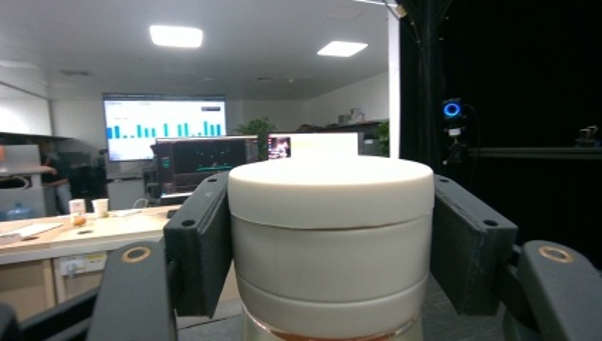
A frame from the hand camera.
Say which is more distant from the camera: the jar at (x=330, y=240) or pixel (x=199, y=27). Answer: Pixel (x=199, y=27).
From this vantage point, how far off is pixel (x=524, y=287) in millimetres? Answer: 60 millimetres.
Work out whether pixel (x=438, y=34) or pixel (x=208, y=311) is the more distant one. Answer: Pixel (x=438, y=34).
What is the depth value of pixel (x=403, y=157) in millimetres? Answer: 1315 millimetres.
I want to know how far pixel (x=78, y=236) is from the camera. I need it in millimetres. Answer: 1247 millimetres.
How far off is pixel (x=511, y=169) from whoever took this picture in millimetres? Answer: 1087 millimetres.
